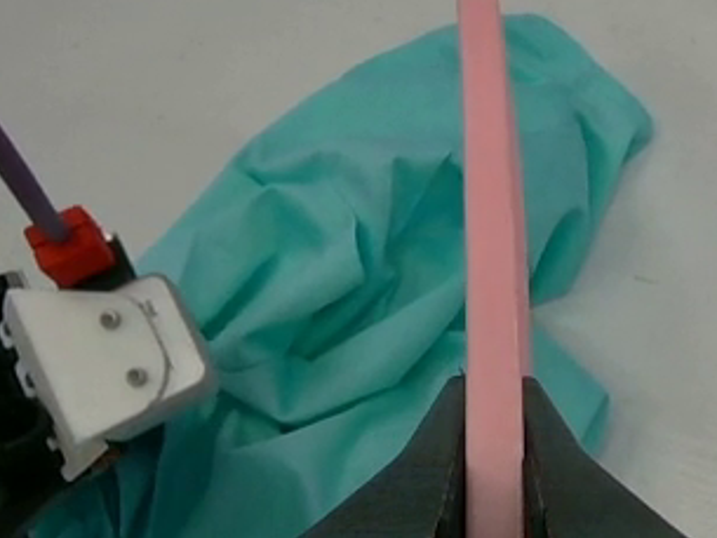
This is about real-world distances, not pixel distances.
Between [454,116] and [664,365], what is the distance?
0.165 meters

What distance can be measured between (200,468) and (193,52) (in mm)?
294

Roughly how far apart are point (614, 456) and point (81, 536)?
0.243 meters

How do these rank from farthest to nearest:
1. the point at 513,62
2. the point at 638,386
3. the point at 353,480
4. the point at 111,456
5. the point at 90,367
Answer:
the point at 513,62 → the point at 638,386 → the point at 353,480 → the point at 111,456 → the point at 90,367

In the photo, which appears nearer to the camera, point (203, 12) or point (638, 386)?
point (638, 386)

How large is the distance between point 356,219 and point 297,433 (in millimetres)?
100

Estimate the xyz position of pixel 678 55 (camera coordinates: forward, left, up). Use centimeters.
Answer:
(49.4, -17.7, 11.9)

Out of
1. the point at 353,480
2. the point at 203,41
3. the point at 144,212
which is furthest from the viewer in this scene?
the point at 203,41

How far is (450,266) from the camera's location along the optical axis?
0.436 meters

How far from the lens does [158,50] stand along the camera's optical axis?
627 mm

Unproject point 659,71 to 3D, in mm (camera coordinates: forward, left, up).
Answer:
(494, -166, 110)

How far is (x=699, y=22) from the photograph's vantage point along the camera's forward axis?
0.498 metres

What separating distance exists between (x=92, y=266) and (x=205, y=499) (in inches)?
6.61

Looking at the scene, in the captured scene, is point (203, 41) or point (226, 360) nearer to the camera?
point (226, 360)

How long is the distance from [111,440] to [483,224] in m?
0.220

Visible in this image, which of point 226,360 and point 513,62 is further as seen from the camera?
point 513,62

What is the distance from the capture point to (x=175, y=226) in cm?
51.4

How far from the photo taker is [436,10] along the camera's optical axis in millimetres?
564

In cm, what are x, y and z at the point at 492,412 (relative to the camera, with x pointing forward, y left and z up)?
(10.9, -1.6, -1.7)

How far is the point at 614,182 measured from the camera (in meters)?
0.473

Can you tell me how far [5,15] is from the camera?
69.1 centimetres

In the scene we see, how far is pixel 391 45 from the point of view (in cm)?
56.4

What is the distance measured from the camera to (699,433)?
40.9 centimetres
